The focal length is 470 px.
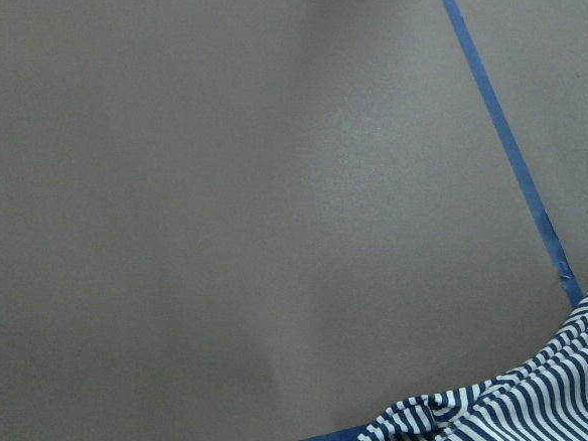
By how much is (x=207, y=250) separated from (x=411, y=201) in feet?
0.40

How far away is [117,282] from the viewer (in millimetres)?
236

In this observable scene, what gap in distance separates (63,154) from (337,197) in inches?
6.08

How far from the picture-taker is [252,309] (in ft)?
0.79

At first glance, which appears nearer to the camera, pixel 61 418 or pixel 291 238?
pixel 61 418

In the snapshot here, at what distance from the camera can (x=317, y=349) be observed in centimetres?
23.8

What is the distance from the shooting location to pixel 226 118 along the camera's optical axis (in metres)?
0.28

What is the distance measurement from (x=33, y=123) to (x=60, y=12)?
0.08m

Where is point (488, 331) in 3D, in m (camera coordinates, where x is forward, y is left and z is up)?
(0.254, -0.105, -0.060)

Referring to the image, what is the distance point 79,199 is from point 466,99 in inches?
9.66

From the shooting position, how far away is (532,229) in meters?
0.28

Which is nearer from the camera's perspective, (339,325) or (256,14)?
(339,325)

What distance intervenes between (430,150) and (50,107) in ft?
0.74

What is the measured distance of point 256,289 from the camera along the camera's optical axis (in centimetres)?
24.4

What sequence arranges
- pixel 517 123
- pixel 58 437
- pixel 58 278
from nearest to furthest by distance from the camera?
pixel 58 437 < pixel 58 278 < pixel 517 123

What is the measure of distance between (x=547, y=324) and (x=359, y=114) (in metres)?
0.16

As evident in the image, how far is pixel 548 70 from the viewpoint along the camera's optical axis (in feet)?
1.08

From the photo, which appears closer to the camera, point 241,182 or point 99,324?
point 99,324

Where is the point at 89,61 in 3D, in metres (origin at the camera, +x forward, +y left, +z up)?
(0.279, 0.123, 0.095)

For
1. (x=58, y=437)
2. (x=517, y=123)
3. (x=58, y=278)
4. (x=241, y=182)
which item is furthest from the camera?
(x=517, y=123)

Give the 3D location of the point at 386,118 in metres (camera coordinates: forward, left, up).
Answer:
(0.295, -0.058, 0.064)

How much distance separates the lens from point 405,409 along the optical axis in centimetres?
22.5

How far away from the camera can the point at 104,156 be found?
0.26 meters
